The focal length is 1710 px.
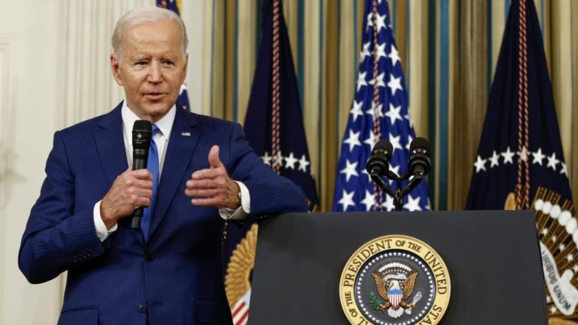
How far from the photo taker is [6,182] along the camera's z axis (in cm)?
1115

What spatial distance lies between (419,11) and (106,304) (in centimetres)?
637

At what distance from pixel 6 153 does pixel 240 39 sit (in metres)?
1.71

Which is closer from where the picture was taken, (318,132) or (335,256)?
(335,256)

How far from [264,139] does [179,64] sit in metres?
5.31

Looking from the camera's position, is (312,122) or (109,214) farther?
(312,122)

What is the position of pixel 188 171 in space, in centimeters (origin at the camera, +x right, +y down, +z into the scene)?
(-30, 3, 517)

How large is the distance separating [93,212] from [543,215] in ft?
18.0

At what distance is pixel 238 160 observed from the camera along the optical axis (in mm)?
5453

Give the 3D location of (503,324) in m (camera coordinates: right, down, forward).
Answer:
(0.53, 0.40, 4.19)

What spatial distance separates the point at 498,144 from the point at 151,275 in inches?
219

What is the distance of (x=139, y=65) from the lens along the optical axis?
5.24 metres

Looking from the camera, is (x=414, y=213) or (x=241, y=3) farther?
(x=241, y=3)

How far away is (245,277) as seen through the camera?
1037 centimetres

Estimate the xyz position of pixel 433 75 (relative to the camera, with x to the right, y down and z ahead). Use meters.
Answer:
(0.95, -0.57, 11.20)

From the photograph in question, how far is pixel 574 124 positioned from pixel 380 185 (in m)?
5.71

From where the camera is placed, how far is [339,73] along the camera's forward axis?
11.3 metres

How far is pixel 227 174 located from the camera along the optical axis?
15.5 feet

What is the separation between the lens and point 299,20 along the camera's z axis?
11.5 metres

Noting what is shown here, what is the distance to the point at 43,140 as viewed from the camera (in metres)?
11.2

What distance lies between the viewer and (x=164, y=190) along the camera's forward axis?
5070 mm
